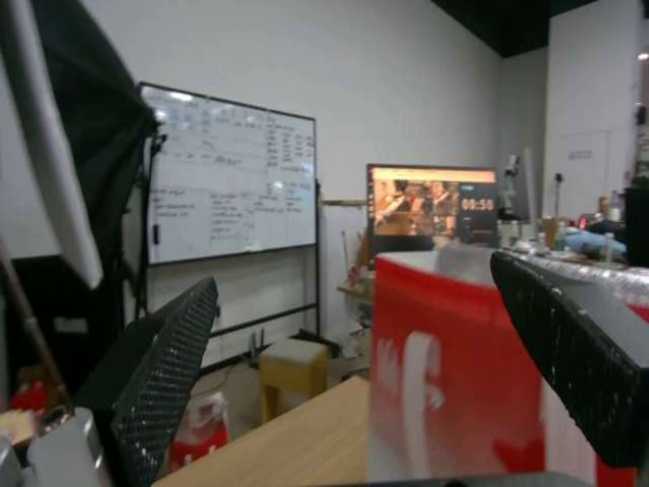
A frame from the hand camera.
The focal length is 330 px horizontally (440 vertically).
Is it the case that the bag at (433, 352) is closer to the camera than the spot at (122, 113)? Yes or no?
yes
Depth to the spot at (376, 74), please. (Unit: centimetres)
Somewhere near 351.6 centimetres.
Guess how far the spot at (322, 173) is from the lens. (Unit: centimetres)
The spot at (322, 173) sits about 310.3 centimetres away.
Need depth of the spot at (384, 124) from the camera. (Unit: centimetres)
Maybe 364.7 centimetres.
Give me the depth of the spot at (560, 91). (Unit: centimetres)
Estimated at 412.8 centimetres.
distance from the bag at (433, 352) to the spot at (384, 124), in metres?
roughly 3.562 metres
